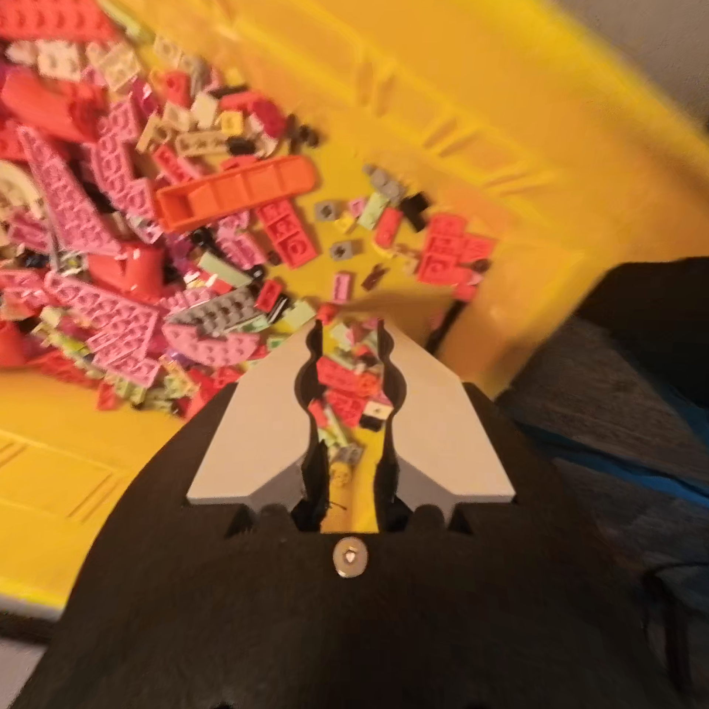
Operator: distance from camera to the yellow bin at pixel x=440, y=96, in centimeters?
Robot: 6.8 centimeters.
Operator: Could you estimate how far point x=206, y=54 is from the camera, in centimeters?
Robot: 11.5 centimeters.
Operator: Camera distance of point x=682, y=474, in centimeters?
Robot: 108.0 centimeters.
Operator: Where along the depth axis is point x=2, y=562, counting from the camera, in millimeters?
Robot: 115 millimeters.
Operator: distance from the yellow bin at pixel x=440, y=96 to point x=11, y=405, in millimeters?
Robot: 236 millimeters.
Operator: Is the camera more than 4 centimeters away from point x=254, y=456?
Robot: Yes.
